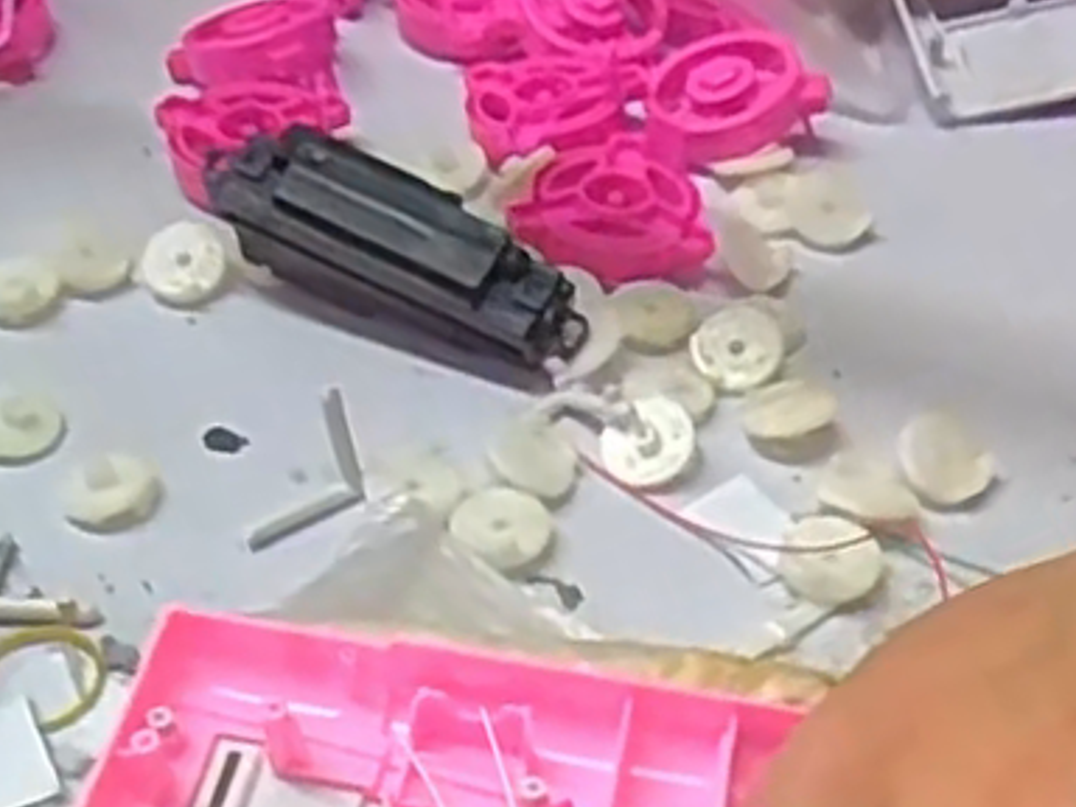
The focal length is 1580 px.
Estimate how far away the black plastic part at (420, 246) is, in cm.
41.1
